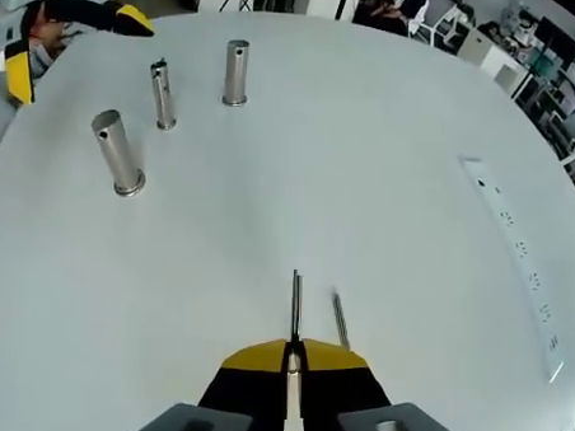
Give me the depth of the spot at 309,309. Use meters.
0.163
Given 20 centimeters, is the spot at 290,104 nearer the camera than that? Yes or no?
no
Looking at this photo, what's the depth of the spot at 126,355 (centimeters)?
12.5
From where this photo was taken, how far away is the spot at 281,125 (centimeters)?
24.8
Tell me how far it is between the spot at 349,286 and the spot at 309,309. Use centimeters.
3.3
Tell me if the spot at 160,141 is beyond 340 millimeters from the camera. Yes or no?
no
